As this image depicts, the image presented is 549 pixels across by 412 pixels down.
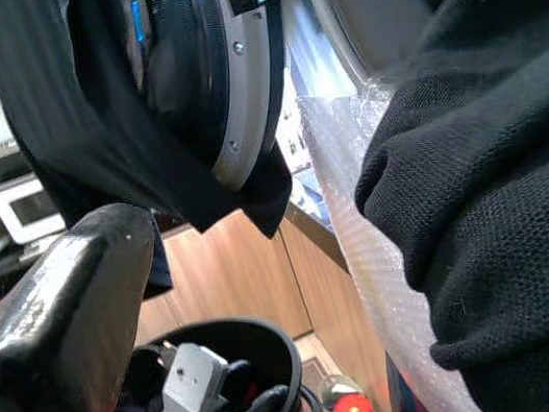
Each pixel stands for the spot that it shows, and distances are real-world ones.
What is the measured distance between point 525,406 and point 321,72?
30.1 cm

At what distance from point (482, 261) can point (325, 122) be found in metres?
0.285

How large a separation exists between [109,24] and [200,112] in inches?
3.80

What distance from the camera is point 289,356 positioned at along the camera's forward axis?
459mm

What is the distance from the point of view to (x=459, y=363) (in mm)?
77

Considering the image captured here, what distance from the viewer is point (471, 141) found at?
0.078 meters

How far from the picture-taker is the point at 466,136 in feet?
0.262

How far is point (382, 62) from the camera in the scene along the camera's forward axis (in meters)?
0.297

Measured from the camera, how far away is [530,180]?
7.0 cm

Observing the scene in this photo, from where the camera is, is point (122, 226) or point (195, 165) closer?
point (122, 226)

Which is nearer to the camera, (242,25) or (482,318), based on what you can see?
(482,318)

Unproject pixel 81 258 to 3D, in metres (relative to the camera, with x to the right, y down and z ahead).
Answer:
(-0.031, 0.008, 0.069)

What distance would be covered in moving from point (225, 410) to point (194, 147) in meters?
0.226

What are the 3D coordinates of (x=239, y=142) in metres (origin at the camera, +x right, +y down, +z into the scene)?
(-0.031, -0.056, 0.376)

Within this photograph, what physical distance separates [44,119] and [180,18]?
0.166 m

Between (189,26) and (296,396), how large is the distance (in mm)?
335

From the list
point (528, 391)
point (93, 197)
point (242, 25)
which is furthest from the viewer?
point (93, 197)

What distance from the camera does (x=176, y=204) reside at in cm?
39.0

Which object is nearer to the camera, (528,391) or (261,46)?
(528,391)

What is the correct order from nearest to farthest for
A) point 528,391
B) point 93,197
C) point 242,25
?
point 528,391 < point 242,25 < point 93,197

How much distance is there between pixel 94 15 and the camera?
1.103ft

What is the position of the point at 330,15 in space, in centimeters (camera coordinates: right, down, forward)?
(4.0, -13.3, 29.8)

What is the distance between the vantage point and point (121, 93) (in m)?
0.352
